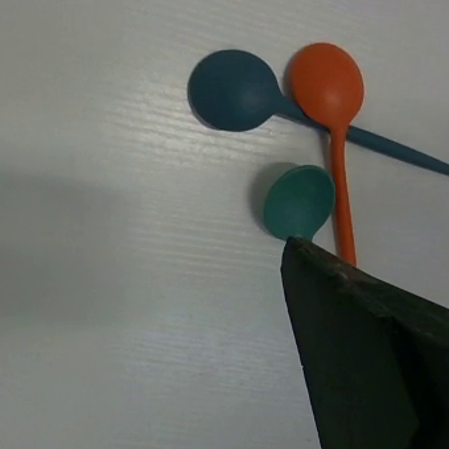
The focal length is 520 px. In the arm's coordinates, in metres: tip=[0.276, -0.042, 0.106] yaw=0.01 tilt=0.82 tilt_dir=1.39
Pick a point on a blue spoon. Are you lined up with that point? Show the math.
Blue spoon: at (234, 90)
Spot straight below the gripper: (94, 204)
Offset right in the picture ≈ 0.070 m
Offset up in the picture ≈ 0.057 m
Picture right, in the arm's axes = (cos(yaw), sin(yaw)) = (cos(0.01), sin(0.01)) = (1.000, 0.010)
Picture up, in the arm's axes = (-sin(yaw), cos(yaw)) = (-0.010, 1.000)
Move = offset right × picture right + offset up × picture up = 0.070 × (1.000, 0.010) + 0.057 × (-0.010, 1.000) = (0.069, 0.058) m
New position = tip + move = (0.276, -0.042) + (0.069, 0.058) = (0.345, 0.016) m
Length of the move = √(0.069² + 0.058²) = 0.090 m
Lined up (within 0.02 m)? 0.090 ≥ 0.02, so no
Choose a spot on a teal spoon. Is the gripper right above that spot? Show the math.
Teal spoon: at (299, 200)
Spot straight below the gripper: (94, 204)
Offset right in the picture ≈ 0.106 m
Offset up in the picture ≈ 0.001 m
Picture right, in the arm's axes = (cos(yaw), sin(yaw)) = (cos(0.01), sin(0.01)) = (1.000, 0.010)
Picture up, in the arm's axes = (-sin(yaw), cos(yaw)) = (-0.010, 1.000)
Move = offset right × picture right + offset up × picture up = 0.106 × (1.000, 0.010) + 0.001 × (-0.010, 1.000) = (0.106, 0.002) m
New position = tip + move = (0.276, -0.042) + (0.106, 0.002) = (0.382, -0.040) m
Length of the move = √(0.106² + 0.002²) = 0.106 m
Lined up (within 0.02 m)? 0.106 ≥ 0.02, so no
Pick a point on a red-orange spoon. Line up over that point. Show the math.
Red-orange spoon: at (328, 90)
Spot straight below the gripper: (94, 204)
Offset right in the picture ≈ 0.122 m
Offset up in the picture ≈ 0.058 m
Picture right, in the arm's axes = (cos(yaw), sin(yaw)) = (cos(0.01), sin(0.01)) = (1.000, 0.010)
Picture up, in the arm's axes = (-sin(yaw), cos(yaw)) = (-0.010, 1.000)
Move = offset right × picture right + offset up × picture up = 0.122 × (1.000, 0.010) + 0.058 × (-0.010, 1.000) = (0.121, 0.059) m
New position = tip + move = (0.276, -0.042) + (0.121, 0.059) = (0.397, 0.017) m
Length of the move = √(0.121² + 0.059²) = 0.135 m
Lined up already (within 0.02 m)? 0.135 ≥ 0.02, so no
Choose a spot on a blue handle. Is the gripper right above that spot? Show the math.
Blue handle: at (370, 140)
Spot straight below the gripper: (94, 204)
Offset right in the picture ≈ 0.150 m
Offset up in the picture ≈ 0.031 m
Picture right, in the arm's axes = (cos(yaw), sin(yaw)) = (cos(0.01), sin(0.01)) = (1.000, 0.010)
Picture up, in the arm's axes = (-sin(yaw), cos(yaw)) = (-0.010, 1.000)
Move = offset right × picture right + offset up × picture up = 0.150 × (1.000, 0.010) + 0.031 × (-0.010, 1.000) = (0.150, 0.033) m
New position = tip + move = (0.276, -0.042) + (0.150, 0.033) = (0.426, -0.009) m
Length of the move = √(0.150² + 0.033²) = 0.154 m
Lined up (within 0.02 m)? 0.154 ≥ 0.02, so no
